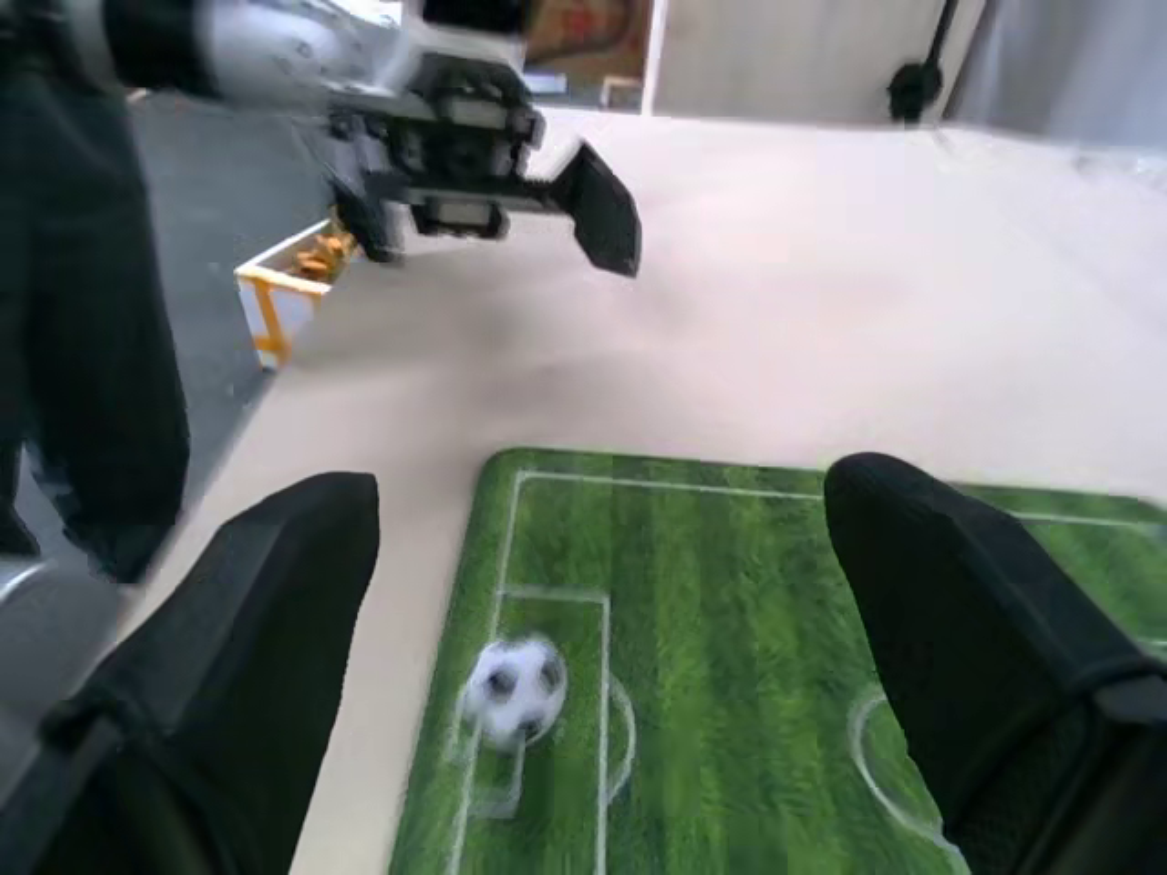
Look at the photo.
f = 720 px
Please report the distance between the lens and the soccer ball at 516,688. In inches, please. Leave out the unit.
7.2
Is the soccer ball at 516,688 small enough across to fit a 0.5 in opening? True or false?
False.
